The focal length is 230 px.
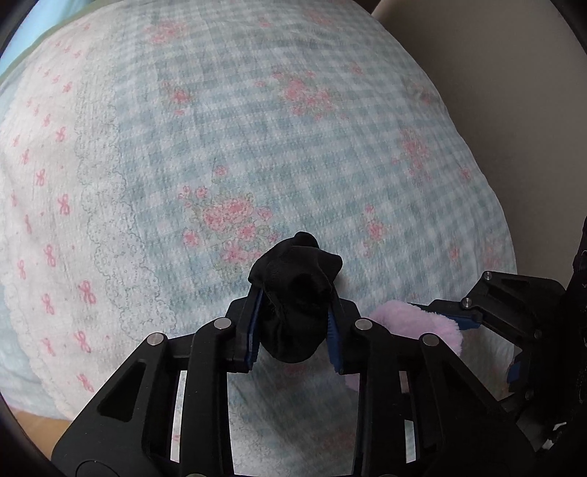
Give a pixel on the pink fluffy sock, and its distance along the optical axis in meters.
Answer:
(418, 322), 0.103 meters

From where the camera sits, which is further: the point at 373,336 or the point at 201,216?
the point at 201,216

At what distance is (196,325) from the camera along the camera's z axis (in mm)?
110

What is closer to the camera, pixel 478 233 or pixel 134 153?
pixel 134 153

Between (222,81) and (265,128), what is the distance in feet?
0.177

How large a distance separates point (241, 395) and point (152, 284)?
0.086 m

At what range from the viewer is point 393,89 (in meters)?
0.188

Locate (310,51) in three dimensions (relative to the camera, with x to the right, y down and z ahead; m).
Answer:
(0.015, -0.161, 0.166)

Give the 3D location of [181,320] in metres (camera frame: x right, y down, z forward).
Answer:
(-0.063, 0.054, 0.108)

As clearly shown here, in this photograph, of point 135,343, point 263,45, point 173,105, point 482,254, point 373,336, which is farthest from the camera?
point 482,254

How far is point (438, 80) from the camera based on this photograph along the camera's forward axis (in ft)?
1.077

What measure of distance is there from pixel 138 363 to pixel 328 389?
0.123m

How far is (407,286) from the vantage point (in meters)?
0.151

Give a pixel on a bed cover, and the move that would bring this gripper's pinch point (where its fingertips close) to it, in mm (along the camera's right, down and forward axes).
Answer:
[257, 128], offset (-24, -98, 9)

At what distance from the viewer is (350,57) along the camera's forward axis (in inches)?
7.09

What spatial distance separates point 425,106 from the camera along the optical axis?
20.1 cm

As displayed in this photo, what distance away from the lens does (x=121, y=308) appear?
9.7 cm

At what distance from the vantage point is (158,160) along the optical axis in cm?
11.8

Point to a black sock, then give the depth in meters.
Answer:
[294, 300], 0.089 meters

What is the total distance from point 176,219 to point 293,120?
0.332 feet
